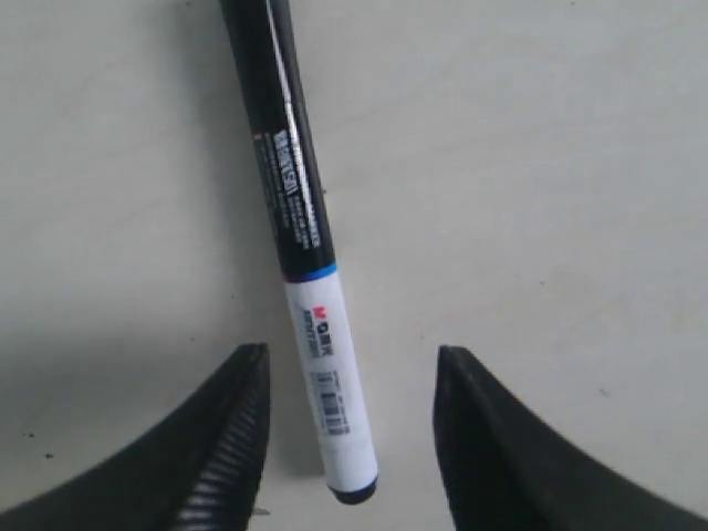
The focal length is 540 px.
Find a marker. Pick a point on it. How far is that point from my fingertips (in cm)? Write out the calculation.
Where the fingertips would meet: pixel (359, 386), depth ~ 12.0 cm
Marker: pixel (298, 221), depth ~ 13.2 cm
Forward = object depth - fingertip depth = 13.2 - 12.0 = 1.2 cm
Right of the fingertips ~ -1.5 cm
Down from the fingertips ~ -3.7 cm
Total distance = sqrt(forward**2 + right**2 + down**2) = sqrt(1.2**2 + (-1.5)**2 + (-3.7)**2) = 4.2 cm
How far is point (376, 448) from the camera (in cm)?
16.6
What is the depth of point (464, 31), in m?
0.14
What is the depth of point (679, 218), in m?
0.15
